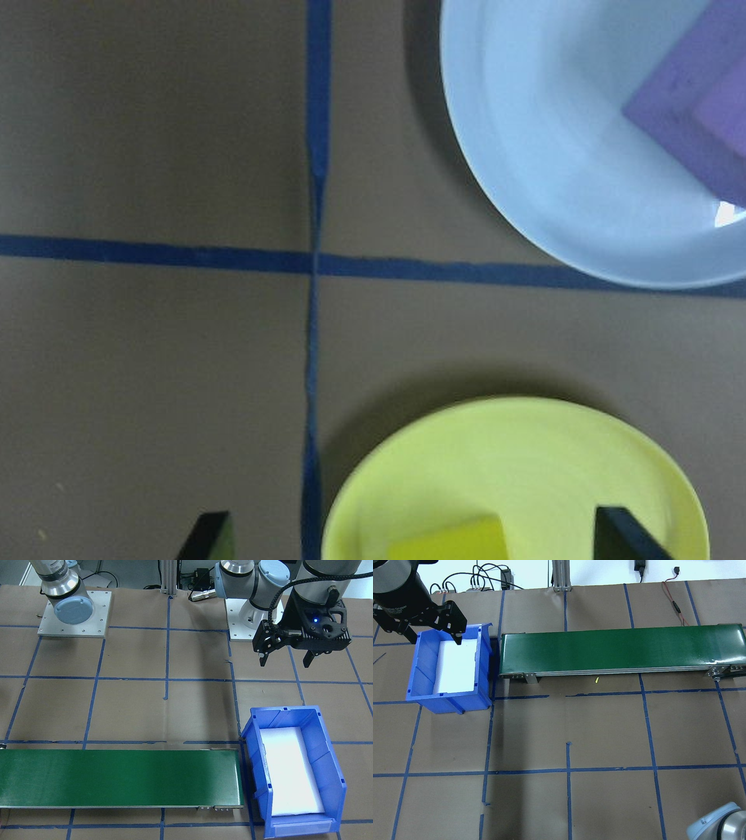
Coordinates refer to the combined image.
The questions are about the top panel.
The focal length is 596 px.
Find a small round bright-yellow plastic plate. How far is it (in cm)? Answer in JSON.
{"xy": [594, 466], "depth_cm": 28.9}
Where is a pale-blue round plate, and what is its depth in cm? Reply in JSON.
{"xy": [555, 169], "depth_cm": 24.8}
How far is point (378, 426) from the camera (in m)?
0.295
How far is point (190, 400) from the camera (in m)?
0.297
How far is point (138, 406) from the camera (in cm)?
30.2
